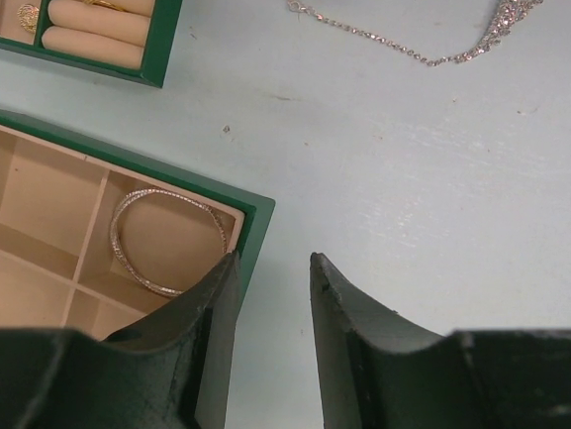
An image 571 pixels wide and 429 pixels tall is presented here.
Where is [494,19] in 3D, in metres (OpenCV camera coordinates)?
(0.108, -0.101, 0.201)

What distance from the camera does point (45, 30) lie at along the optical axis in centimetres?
21.2

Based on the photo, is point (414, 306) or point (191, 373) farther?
point (414, 306)

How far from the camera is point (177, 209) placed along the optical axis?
0.224m

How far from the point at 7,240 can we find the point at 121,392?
8.77 inches

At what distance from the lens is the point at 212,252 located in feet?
0.731

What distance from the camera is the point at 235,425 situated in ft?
0.773

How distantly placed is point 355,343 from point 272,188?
15.6cm

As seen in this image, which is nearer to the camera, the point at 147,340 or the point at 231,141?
the point at 147,340

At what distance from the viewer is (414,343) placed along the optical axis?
0.068 meters

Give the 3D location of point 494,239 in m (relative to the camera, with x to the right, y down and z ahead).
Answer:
(0.112, 0.013, 0.209)

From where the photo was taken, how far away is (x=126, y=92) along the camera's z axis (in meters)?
0.228

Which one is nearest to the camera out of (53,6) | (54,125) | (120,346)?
(120,346)

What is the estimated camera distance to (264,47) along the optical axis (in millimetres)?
217

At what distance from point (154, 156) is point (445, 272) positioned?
180mm

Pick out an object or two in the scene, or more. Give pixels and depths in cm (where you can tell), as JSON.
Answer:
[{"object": "box", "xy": [259, 218], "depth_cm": 18.4}, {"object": "bangle", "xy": [115, 241]}]

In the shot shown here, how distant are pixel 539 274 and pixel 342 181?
0.381 ft

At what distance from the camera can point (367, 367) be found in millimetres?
61
